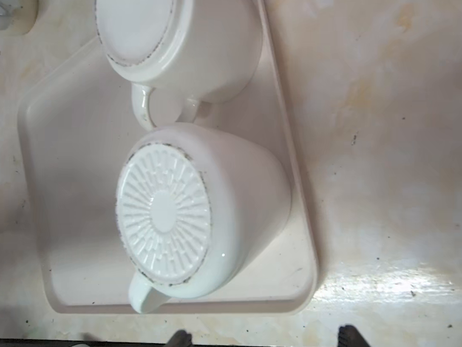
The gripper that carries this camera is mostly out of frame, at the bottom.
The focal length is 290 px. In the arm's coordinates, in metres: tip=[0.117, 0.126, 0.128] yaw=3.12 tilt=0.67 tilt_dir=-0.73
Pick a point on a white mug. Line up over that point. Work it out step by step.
White mug: pixel (203, 187)
Spot straight below the gripper: (349, 249)
Gap right in the picture ≈ -0.047 m
Gap up in the picture ≈ 0.045 m
Picture right, in the arm's axes = (cos(yaw), sin(yaw)) = (cos(3.12), sin(3.12)) = (-1.000, 0.022)
Picture up, in the arm's axes = (-sin(yaw), cos(yaw)) = (-0.022, -1.000)
Move = gap right × picture right + gap up × picture up = -0.047 × (-1.000, 0.022) + 0.045 × (-0.022, -1.000) = (0.046, -0.046) m
Goal = tip + move = (0.117, 0.126) + (0.046, -0.046) = (0.163, 0.080) m
Distance to move = √(0.046² + (-0.046)²) = 0.065 m
Lined up before the move (within 0.02 m)? 0.065 ≥ 0.02, so no
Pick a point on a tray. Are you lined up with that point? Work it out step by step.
Tray: pixel (78, 127)
Spot straight below the gripper: (349, 249)
Gap right in the picture ≈ -0.311 m
Gap up in the picture ≈ 0.096 m
Picture right, in the arm's axes = (cos(yaw), sin(yaw)) = (cos(3.12), sin(3.12)) = (-1.000, 0.022)
Picture up, in the arm's axes = (-sin(yaw), cos(yaw)) = (-0.022, -1.000)
Move = gap right × picture right + gap up × picture up = -0.311 × (-1.000, 0.022) + 0.096 × (-0.022, -1.000) = (0.309, -0.103) m
Goal = tip + move = (0.117, 0.126) + (0.309, -0.103) = (0.426, 0.023) m
Distance to move = √(0.309² + (-0.103)²) = 0.326 m
Lined up (within 0.02 m)? 0.326 ≥ 0.02, so no
